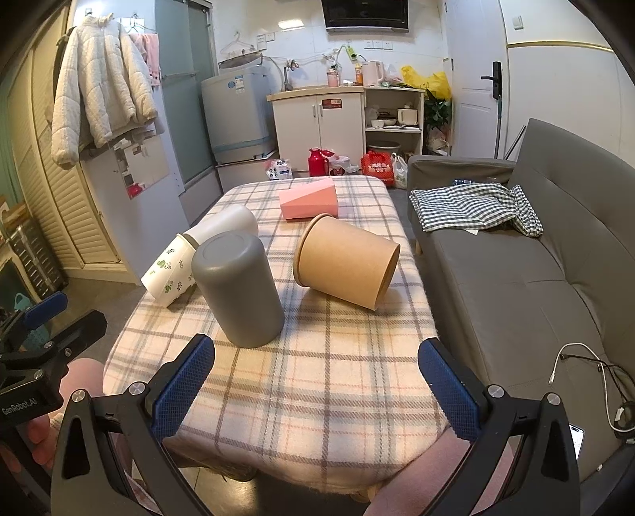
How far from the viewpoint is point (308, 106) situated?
5.250 feet

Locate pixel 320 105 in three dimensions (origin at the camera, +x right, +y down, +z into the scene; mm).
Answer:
(21, -1238, 1584)

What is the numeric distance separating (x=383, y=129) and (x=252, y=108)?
1043mm

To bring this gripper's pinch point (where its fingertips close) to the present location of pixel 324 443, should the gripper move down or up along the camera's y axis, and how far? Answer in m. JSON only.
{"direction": "down", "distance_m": 0.103}

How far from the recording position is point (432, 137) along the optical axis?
1.81m

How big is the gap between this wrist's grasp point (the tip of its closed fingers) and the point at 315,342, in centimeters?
11.4

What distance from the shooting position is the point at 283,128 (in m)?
1.73

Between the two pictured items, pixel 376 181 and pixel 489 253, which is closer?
pixel 376 181

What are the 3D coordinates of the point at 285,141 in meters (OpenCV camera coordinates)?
(-0.259, -1.027, 1.801)

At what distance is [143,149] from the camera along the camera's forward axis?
3.449 ft

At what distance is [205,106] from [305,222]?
1.90 m

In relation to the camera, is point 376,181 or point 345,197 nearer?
point 345,197

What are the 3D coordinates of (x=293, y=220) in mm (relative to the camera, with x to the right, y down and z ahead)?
(-44, -82, 431)

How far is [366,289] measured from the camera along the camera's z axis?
224mm

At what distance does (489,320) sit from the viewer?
454 millimetres

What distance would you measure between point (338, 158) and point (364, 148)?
0.24 meters

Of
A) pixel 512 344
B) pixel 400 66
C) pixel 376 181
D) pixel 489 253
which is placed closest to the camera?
pixel 512 344

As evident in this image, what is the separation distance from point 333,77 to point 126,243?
1871 millimetres

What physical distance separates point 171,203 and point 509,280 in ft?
5.87

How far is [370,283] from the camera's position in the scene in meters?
0.22

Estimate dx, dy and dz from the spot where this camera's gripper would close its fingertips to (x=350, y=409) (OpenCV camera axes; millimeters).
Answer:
(26, 82, 50)

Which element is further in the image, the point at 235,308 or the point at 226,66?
the point at 226,66

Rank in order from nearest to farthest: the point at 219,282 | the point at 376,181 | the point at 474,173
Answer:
the point at 219,282 → the point at 376,181 → the point at 474,173

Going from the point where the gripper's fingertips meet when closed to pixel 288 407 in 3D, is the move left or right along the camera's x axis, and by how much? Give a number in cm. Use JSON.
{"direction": "left", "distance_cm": 2.6}

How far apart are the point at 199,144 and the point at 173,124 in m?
0.36

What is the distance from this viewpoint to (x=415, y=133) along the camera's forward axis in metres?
1.73

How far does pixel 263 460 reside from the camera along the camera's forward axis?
148 millimetres
